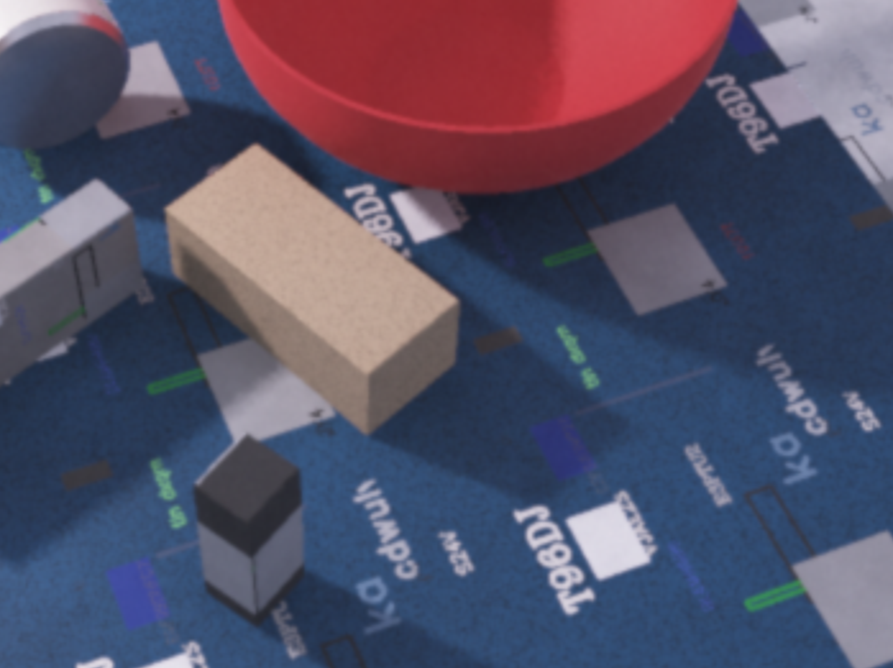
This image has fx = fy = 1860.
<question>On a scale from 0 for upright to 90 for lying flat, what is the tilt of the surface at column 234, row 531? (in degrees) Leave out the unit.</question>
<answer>1</answer>
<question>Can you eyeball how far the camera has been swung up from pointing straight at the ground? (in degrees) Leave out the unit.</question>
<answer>37</answer>
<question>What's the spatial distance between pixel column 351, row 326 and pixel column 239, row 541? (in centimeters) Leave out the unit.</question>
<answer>12.7</answer>
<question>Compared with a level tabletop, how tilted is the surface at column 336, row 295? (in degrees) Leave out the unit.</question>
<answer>0</answer>
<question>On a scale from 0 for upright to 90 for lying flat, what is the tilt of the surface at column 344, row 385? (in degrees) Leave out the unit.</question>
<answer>0</answer>
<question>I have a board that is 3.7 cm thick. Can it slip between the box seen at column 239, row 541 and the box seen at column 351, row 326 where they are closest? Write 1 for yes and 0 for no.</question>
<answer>1</answer>
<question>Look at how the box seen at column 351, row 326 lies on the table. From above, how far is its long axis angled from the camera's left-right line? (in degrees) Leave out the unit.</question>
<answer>44</answer>
